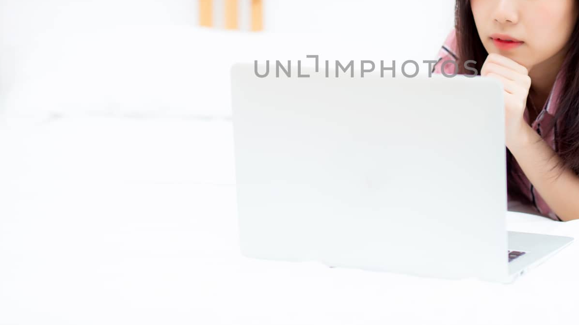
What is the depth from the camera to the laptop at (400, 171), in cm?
219.2
